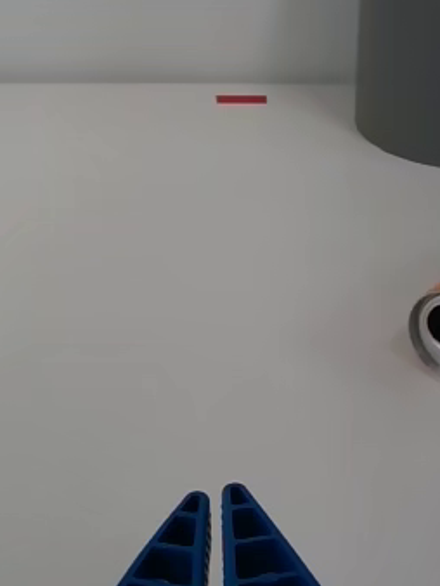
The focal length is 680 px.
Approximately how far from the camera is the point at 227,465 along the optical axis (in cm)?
28.8

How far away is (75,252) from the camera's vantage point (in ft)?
1.376

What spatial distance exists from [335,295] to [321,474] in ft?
0.420

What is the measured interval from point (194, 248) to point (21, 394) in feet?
0.490

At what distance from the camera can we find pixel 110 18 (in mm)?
627

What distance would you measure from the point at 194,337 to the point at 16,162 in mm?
247

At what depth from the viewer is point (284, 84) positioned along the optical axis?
656 mm

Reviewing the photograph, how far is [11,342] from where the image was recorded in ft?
1.153

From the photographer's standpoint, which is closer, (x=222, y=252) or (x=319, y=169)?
(x=222, y=252)

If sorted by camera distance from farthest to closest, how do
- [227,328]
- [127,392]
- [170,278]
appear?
[170,278], [227,328], [127,392]

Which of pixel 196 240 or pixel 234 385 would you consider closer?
pixel 234 385

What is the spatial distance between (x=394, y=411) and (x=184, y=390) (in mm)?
98

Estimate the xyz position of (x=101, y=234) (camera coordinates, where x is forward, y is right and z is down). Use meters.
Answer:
(0.436, -0.076, -0.037)

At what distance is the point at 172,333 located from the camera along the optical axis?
358 millimetres

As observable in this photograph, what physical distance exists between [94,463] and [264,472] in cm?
7.2

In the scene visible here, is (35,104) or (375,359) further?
(35,104)

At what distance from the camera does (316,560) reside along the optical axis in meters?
0.252

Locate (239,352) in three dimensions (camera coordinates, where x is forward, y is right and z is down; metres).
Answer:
(0.346, 0.010, 0.031)

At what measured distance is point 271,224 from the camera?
0.447 metres

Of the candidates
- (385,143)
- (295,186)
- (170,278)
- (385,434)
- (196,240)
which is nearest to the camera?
(385,434)

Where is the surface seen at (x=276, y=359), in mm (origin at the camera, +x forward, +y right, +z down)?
(342, 28, 34)

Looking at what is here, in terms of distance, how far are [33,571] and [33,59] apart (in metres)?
0.526

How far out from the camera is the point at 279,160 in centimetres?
52.4
